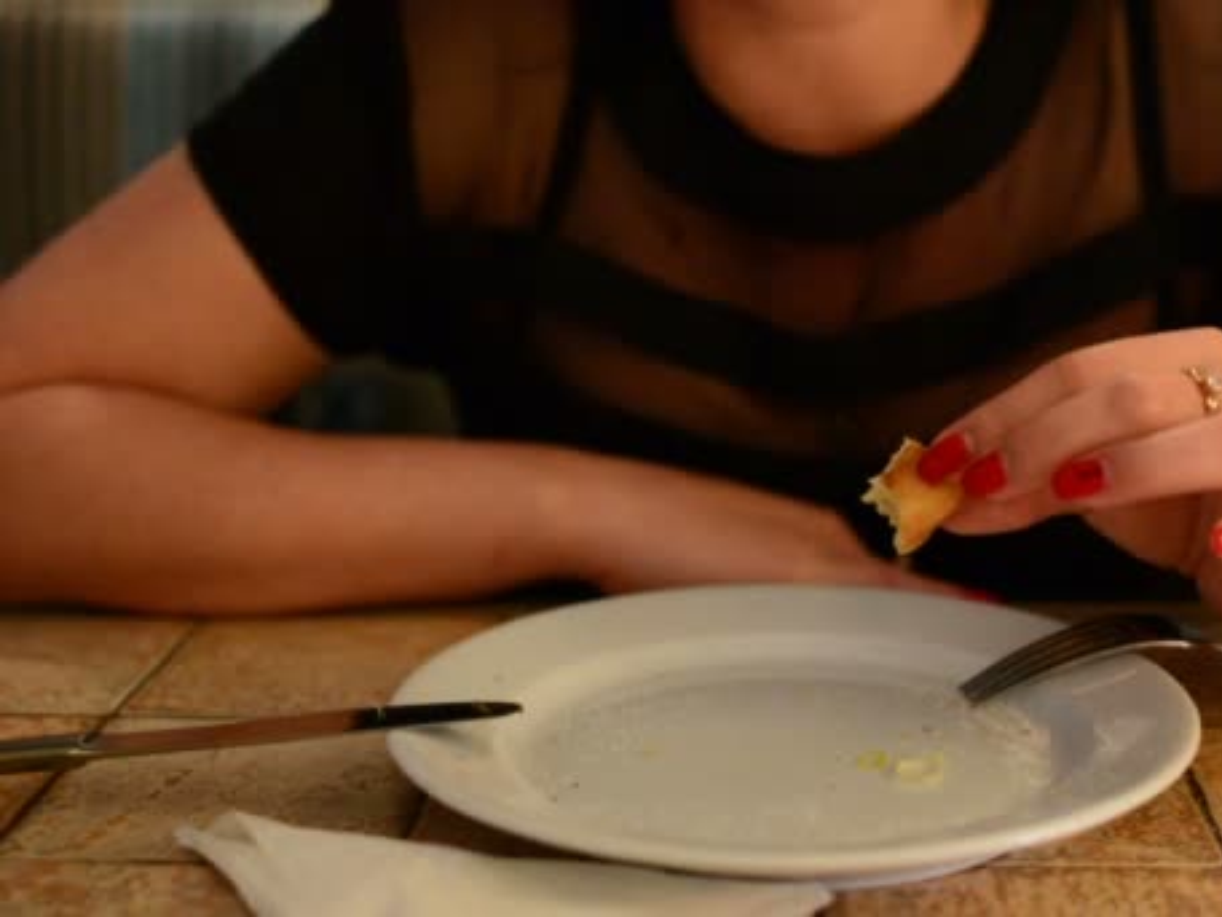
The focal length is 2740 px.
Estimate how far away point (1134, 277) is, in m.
1.110
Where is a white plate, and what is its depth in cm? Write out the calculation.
Pixel: (791, 730)
Endpoints: (389, 738), (1193, 746)
Size in the image = √((1193 - 389)² + (746 - 738)²) = 804 px
Real size ≈ 24.1 cm
Distance = focal length × real size / size in the image = 2740 × 24.1 / 804 = 82.1 cm
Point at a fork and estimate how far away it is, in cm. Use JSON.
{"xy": [1185, 636], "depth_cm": 87.7}
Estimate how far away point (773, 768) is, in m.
0.805
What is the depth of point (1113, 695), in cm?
83.2
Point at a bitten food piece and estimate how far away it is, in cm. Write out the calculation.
Pixel: (912, 497)
Endpoints: (901, 443), (923, 542)
Size in the image = √((923 - 901)² + (542 - 443)²) = 101 px
Real size ≈ 3.2 cm
Distance = focal length × real size / size in the image = 2740 × 3.2 / 101 = 86.8 cm
